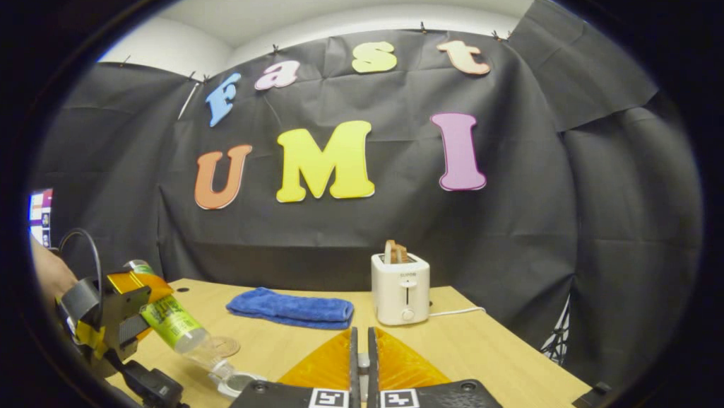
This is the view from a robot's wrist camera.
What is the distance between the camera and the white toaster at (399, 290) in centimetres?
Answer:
about 44.1 centimeters
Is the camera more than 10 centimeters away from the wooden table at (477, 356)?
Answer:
yes
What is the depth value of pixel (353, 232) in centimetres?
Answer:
about 69.9 centimeters
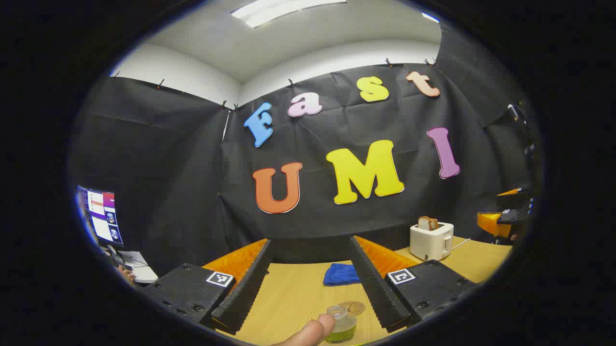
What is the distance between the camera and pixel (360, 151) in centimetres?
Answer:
about 67.5 centimeters
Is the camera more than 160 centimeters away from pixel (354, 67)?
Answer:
no
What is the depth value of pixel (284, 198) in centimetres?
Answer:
about 71.8 centimeters
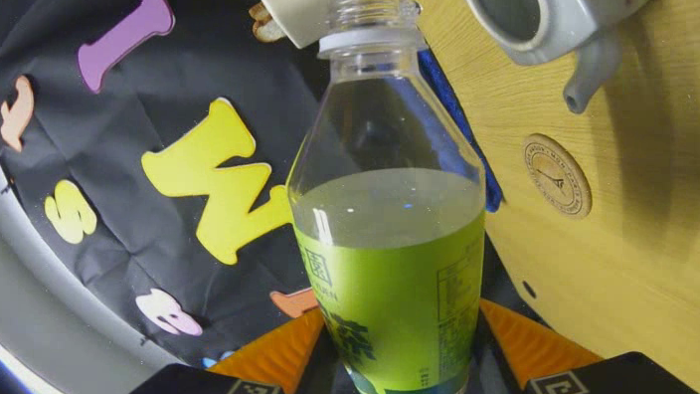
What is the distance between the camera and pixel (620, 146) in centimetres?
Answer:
about 16.1 centimeters
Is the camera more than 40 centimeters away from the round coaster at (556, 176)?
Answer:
no
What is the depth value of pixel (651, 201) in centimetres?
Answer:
about 15.3 centimeters
